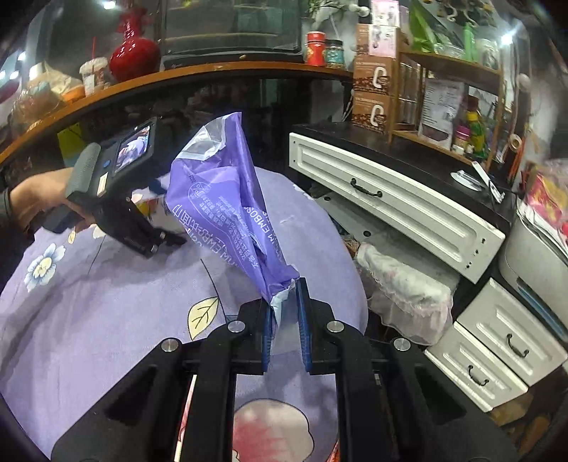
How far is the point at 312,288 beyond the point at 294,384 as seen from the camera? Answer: The extra depth of the point at 312,288 over the point at 294,384 is 0.079 m.
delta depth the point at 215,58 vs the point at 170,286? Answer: The additional distance from the camera to the point at 215,58, beyond the point at 170,286, is 0.329 m.
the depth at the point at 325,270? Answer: Seen from the camera, the point at 325,270 lies at a depth of 0.243 m.
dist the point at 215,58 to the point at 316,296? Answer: The point at 215,58 and the point at 316,296 sit about 0.783 m from each other.
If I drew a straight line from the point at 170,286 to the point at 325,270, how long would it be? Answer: Measured point to point, the point at 170,286 and the point at 325,270 are 0.180 m apart.
